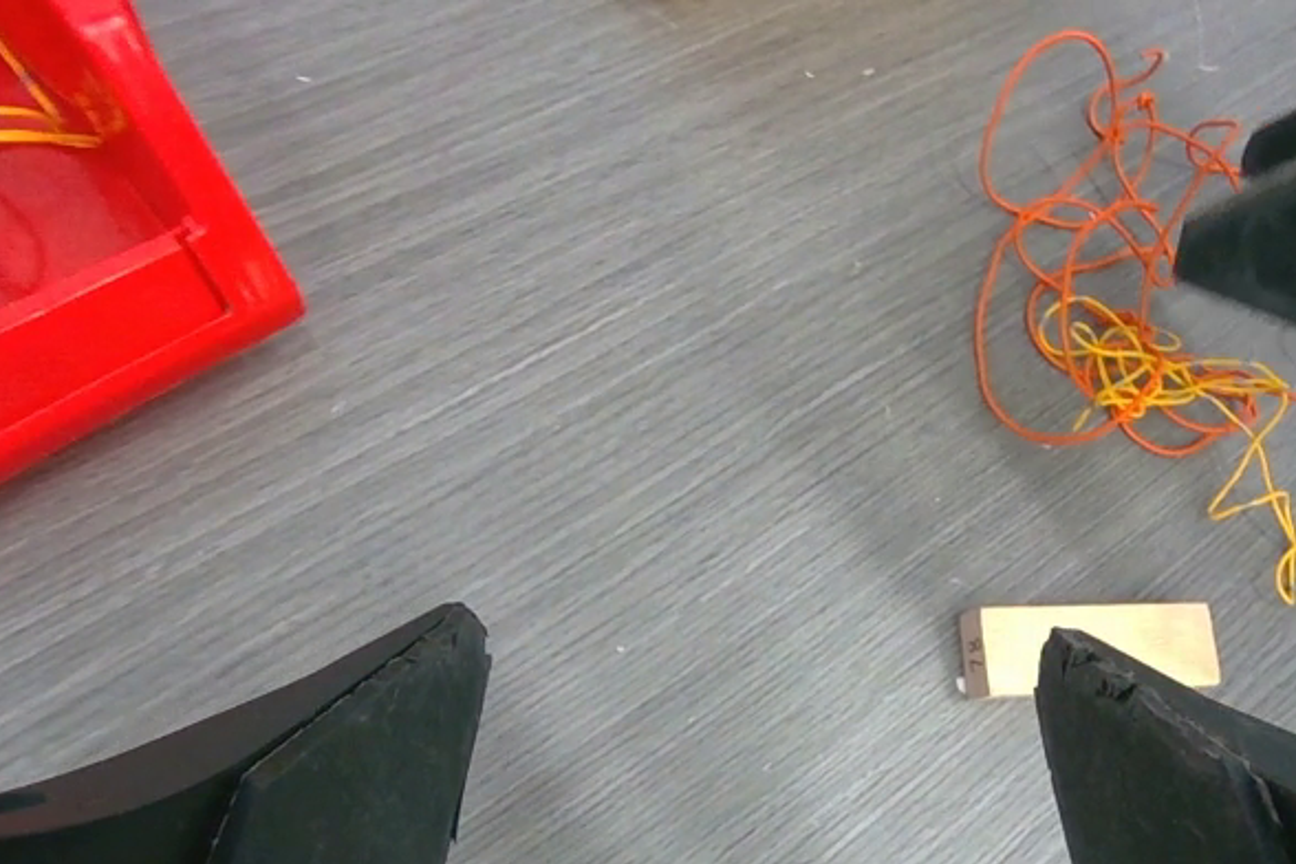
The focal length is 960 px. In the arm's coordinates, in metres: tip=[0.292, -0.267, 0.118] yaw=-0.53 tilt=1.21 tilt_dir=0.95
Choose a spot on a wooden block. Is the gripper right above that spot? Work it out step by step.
Wooden block: pixel (1160, 633)
Going straight down, the gripper lands at: (668, 730)
Offset right in the image ≈ 0.139 m
Offset up in the image ≈ 0.030 m
Image right, in the arm's axes = (cos(yaw), sin(yaw)) = (cos(-0.53), sin(-0.53)) = (0.863, -0.506)
Image up, in the arm's axes = (-sin(yaw), cos(yaw)) = (0.506, 0.863)
Move = offset right × image right + offset up × image up = 0.139 × (0.863, -0.506) + 0.030 × (0.506, 0.863) = (0.135, -0.044) m
Goal = tip + move = (0.292, -0.267) + (0.135, -0.044) = (0.427, -0.311) m
Distance to move = √(0.135² + (-0.044)²) = 0.142 m
Lined up (within 0.02 m)? 0.142 ≥ 0.02, so no
